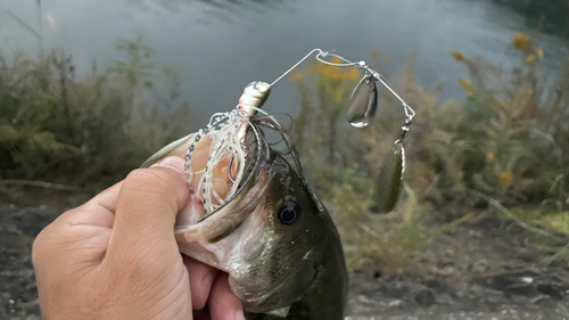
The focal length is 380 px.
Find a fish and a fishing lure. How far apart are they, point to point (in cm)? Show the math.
Fish: at (258, 219), depth ≈ 16.5 cm
Fishing lure: at (250, 106), depth ≈ 16.9 cm
Gap in the image plane ≈ 5.0 cm
Depth gap = 16.9 - 16.5 = 0.4 cm
Total distance = √(gap in the image plane² + depth gap²) = √(5.0² + 0.4²) = 5.0 cm
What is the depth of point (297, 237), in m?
0.177
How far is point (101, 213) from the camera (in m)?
0.172
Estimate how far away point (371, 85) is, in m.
0.176
